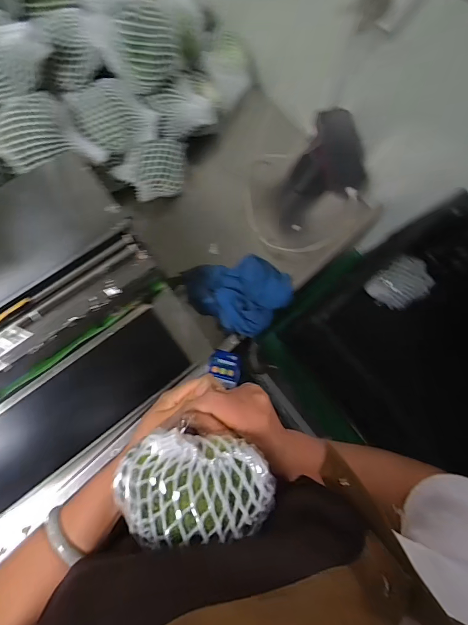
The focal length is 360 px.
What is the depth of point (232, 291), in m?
0.718
